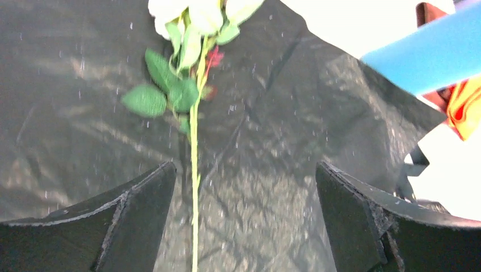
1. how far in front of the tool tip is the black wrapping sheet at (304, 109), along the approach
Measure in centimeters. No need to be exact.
18
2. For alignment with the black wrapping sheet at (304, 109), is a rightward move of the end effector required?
yes
